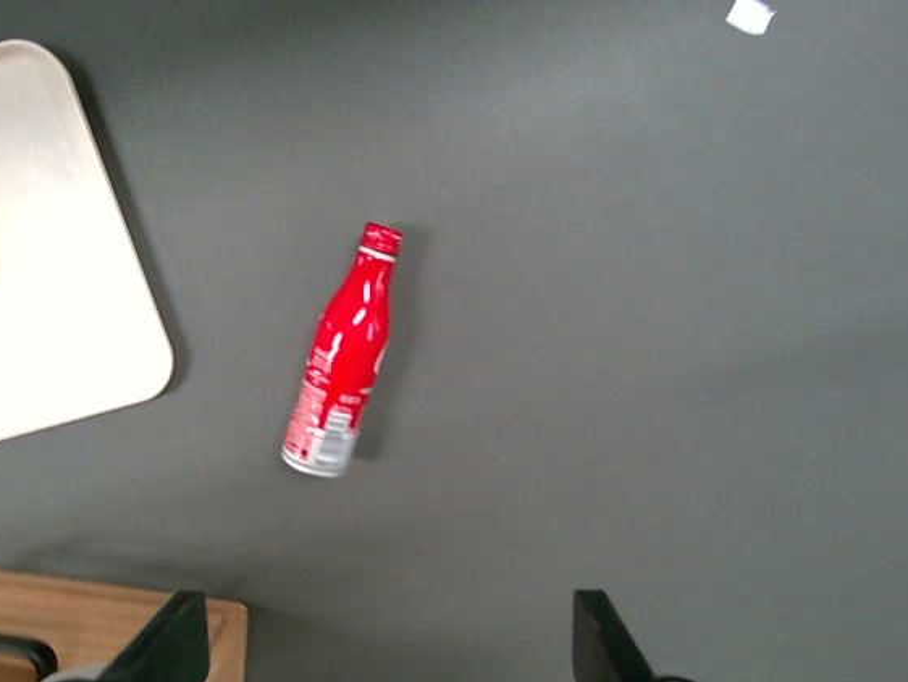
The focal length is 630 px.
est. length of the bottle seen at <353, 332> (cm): 18.5
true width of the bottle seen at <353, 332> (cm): 4.9
